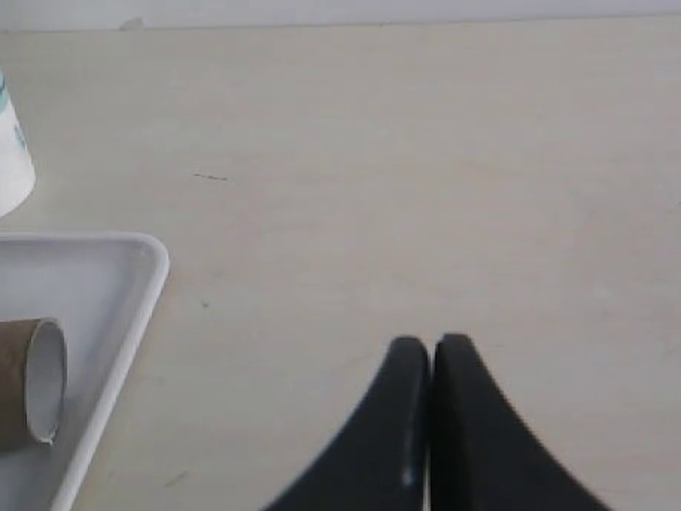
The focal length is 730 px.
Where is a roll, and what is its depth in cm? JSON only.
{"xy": [14, 361], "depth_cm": 26.9}
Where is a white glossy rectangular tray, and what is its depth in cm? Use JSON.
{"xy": [97, 282], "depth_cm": 37.5}
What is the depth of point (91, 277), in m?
0.377
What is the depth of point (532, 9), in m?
0.633
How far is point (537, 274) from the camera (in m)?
0.375
